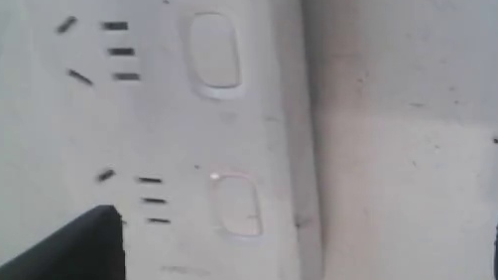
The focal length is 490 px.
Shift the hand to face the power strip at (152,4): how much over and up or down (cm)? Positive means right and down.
(-3.8, -5.4)

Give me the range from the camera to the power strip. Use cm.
11.7

